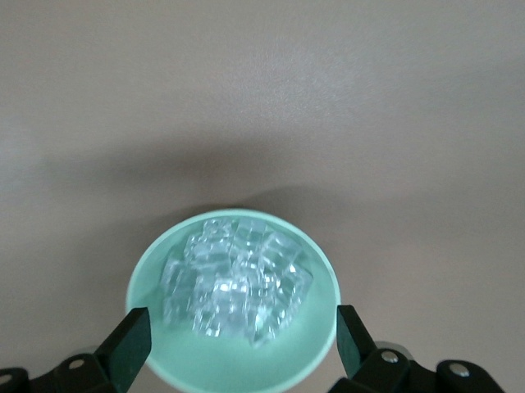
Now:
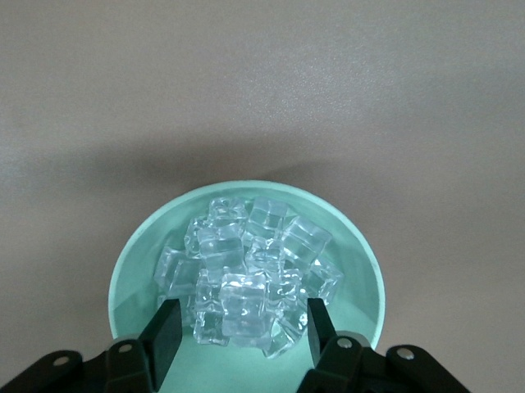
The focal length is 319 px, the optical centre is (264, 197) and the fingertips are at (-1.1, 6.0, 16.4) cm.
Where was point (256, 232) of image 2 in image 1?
[241, 245]
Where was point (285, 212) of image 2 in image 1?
[264, 229]
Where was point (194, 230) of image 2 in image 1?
[192, 245]
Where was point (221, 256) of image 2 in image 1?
[213, 266]
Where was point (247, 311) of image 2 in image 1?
[234, 310]
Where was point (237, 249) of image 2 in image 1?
[225, 260]
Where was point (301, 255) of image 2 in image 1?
[277, 263]
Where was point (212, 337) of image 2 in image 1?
[207, 330]
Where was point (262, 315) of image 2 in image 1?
[245, 312]
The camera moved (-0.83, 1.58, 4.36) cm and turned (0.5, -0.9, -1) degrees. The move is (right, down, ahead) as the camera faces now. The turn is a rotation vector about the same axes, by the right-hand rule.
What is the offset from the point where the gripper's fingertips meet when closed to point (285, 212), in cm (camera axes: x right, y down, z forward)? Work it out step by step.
Same point in image 1: (264, 229)
Lens distortion: small
Without the rotation = (264, 229) rotated by (-0.5, 0.9, 1) degrees = (268, 232)
Parallax in y = 232 - 212 = 20 px
Pixels from centre = 232 - 197 = 35 px
Depth = (focal length * move down - pixels from centre * move ahead) / parallax = (319 * 1.58 - 35 * 4.36) / 20 = (504.02 - 152.6) / 20 = 351.42 / 20 = 17.6 cm
Right of the camera = (x - centre x) * depth / focal length = (285 - 264) * 17.6 / 319 = 1.2 cm
Down from the camera = (y - centre y) * depth / focal length = (212 - 197) * 17.6 / 319 = 0.8 cm
From the fingertips = (right, down, depth) - fingertips = (1.2, 0.8, 17.6) - (-1.1, 6.0, 16.4) = (2.3, -5.2, 1.2) cm
Is that point where the fingertips would close? no
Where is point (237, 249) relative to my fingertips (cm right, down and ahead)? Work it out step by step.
Same point in image 1: (225, 260)
Lens distortion: small, but there's too little parallax to triangulate reliably
Depth ~ 17.4 cm
Right of the camera = (x - centre x) * depth / focal length = (237 - 264) * 17.4 / 319 = -1.5 cm
Down from the camera = (y - centre y) * depth / focal length = (249 - 197) * 17.4 / 319 = 2.8 cm
From the fingertips = (right, down, depth) - fingertips = (-1.5, 2.8, 17.4) - (-1.1, 6.0, 16.4) = (-0.4, -3.2, 1.0) cm
Is that point where the fingertips would close? no
